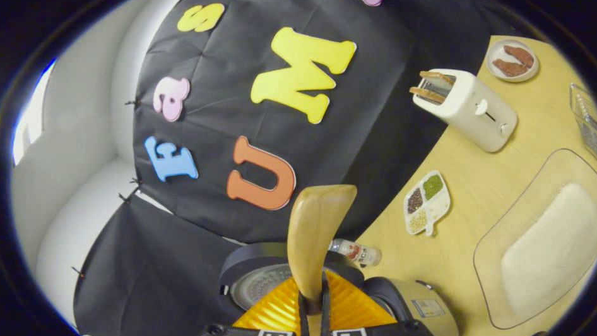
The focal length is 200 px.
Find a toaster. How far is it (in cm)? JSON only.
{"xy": [469, 107], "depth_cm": 24.1}
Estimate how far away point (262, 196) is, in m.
0.800
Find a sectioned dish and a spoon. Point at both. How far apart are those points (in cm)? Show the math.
Sectioned dish: pixel (428, 202), depth ≈ 49.5 cm
Spoon: pixel (315, 233), depth ≈ 8.7 cm
Offset in the image plane ≈ 32.9 cm
Depth offset = 49.5 - 8.7 = 40.8 cm
Distance = √(offset in the image plane² + depth offset²) = √(32.9² + 40.8²) = 52.4 cm
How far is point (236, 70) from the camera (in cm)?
55.9
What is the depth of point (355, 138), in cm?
62.8
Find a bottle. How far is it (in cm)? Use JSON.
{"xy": [356, 252], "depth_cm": 53.3}
